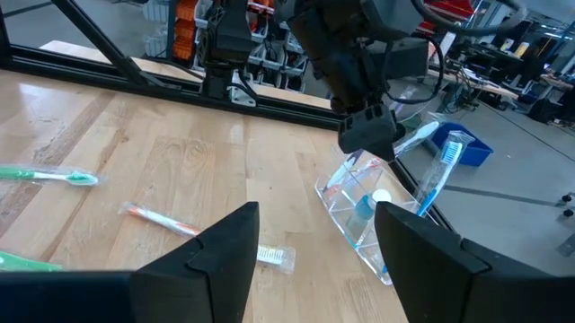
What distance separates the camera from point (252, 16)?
2.020 metres

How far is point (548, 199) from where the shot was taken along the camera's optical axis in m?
2.794

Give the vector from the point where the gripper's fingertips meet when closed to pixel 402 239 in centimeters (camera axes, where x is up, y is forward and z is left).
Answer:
(-0.4, -2.4, -2.3)

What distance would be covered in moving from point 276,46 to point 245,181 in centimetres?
195.7

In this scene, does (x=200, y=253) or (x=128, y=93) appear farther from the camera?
(x=128, y=93)

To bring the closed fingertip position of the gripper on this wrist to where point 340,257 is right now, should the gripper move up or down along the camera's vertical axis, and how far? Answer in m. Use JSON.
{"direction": "down", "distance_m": 0.101}

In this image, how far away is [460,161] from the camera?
9.548ft

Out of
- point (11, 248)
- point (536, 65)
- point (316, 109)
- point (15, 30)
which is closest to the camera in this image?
point (11, 248)

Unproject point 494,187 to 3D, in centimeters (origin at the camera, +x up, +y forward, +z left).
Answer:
(-22.4, 269.4, -192.3)

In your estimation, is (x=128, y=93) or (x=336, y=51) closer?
(x=336, y=51)

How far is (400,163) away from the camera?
23.16 inches

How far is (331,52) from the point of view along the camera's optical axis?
0.286 meters

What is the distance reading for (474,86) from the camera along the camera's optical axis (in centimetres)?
248.7

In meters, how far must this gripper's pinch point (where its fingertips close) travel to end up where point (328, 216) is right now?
0.321

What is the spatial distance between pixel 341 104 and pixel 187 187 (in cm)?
22.7

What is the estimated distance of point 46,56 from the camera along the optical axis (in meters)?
0.534

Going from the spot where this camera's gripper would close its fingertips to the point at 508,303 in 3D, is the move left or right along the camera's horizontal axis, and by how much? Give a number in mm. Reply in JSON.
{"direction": "right", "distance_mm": 27}

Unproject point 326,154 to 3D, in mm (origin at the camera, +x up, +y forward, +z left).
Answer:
(16, 567, -73)

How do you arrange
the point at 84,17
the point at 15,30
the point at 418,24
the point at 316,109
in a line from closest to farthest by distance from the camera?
the point at 418,24 < the point at 84,17 < the point at 316,109 < the point at 15,30

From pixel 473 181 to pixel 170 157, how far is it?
2.933 m

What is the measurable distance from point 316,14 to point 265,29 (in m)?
1.983

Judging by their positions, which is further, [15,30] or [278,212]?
[15,30]

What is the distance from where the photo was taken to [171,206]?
0.354 m

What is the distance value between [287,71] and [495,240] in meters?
1.903

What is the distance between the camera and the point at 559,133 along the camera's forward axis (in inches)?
199.39

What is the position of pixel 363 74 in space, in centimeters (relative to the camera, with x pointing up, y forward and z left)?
(9.2, 30.3, -7.8)

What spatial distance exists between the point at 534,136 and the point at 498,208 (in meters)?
3.037
